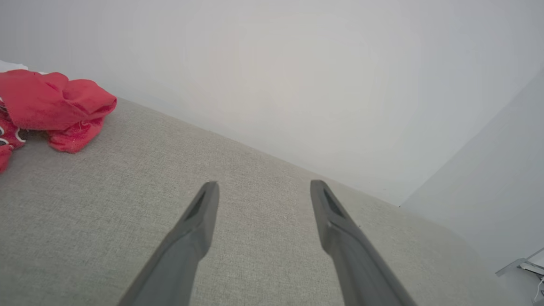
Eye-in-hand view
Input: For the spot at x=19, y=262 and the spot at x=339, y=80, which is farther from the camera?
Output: spot at x=339, y=80
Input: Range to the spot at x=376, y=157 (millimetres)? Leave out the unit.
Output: 671
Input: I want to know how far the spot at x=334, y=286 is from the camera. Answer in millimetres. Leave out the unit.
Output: 251
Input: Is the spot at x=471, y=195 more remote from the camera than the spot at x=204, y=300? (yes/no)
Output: Yes.
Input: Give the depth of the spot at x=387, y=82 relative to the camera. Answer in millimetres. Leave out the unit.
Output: 544
